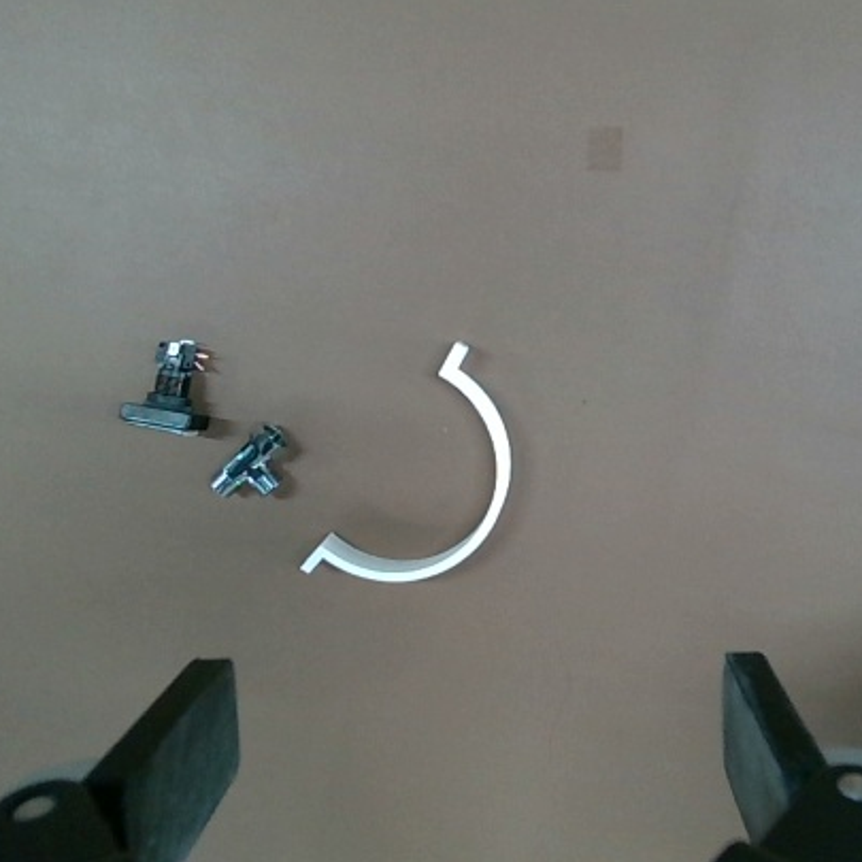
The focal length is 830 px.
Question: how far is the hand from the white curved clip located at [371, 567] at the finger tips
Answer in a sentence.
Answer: It measures 44.2 cm.

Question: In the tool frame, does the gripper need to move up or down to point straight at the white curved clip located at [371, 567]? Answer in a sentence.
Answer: The gripper should go down.

